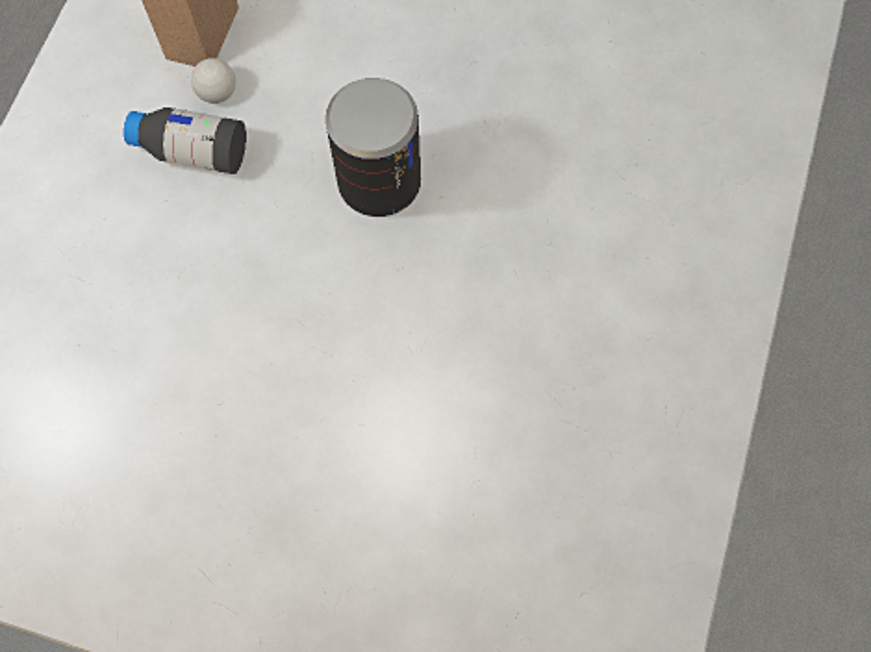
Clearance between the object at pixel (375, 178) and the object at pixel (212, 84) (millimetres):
119 mm
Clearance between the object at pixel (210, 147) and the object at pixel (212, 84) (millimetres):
20 mm
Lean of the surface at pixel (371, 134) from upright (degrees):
90 degrees
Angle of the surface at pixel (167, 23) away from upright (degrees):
0 degrees
